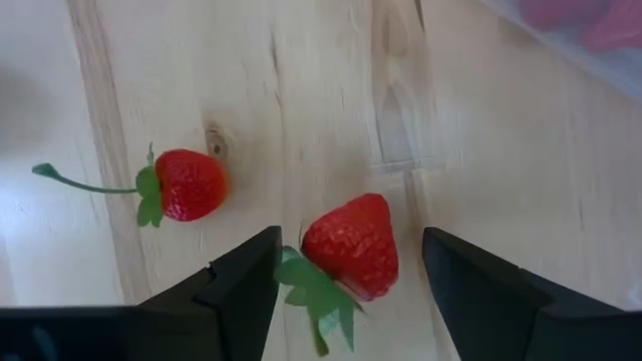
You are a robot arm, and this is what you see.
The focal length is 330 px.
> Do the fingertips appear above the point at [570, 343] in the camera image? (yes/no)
Yes
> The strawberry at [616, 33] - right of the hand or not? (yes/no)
Yes
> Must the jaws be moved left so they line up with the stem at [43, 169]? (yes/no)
Yes
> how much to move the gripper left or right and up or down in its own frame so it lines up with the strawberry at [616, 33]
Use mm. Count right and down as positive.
84, -65
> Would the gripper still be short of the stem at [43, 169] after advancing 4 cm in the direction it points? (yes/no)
No
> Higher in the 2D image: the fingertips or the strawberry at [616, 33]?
The strawberry at [616, 33]
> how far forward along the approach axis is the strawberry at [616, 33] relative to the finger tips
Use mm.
18
